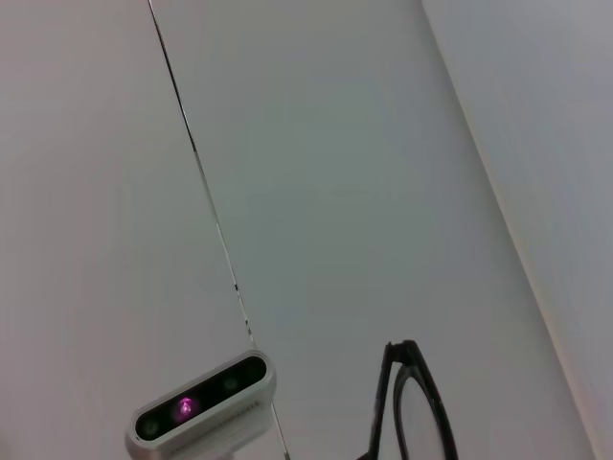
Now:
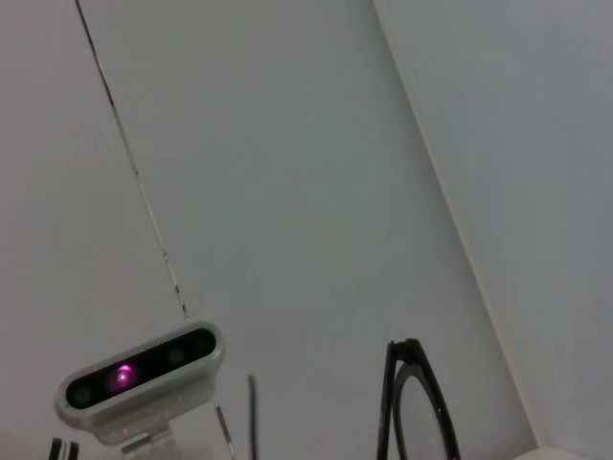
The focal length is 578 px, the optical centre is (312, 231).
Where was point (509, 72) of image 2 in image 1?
[583, 126]
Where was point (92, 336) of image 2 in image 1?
[172, 374]
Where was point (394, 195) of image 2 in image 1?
[464, 245]
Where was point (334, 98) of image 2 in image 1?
[406, 150]
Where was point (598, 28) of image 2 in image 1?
out of view
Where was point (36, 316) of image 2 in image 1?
[123, 353]
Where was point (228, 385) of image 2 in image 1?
[298, 429]
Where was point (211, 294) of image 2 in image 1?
[283, 337]
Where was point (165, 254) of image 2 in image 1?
[241, 297]
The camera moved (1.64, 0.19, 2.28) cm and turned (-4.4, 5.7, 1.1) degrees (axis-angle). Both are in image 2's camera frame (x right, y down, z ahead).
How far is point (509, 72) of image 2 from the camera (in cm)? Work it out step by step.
Same point in image 1: (583, 126)
Lens distortion: small
With the camera's turn undone = (583, 126) rotated by (4.4, -5.7, -1.1) degrees = (517, 80)
Disparity in x = 517 - 509 = 8 px, too small to triangulate
Depth by eye ≈ 58.8 cm
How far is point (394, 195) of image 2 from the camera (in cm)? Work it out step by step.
Same point in image 1: (464, 245)
Lens distortion: small
With the camera's turn undone = (464, 245) rotated by (4.4, -5.7, -1.1) degrees = (404, 198)
Disparity in x = 404 - 394 = 10 px
Pixels from centre = 404 - 312 = 92 px
Depth = (focal length × move right - pixels from centre × move ahead) / disparity = (578 × 1.64 - 92 × 2.28) / 10 = (947.92 - 209.76) / 10 = 738.16 / 10 = 73.8 cm
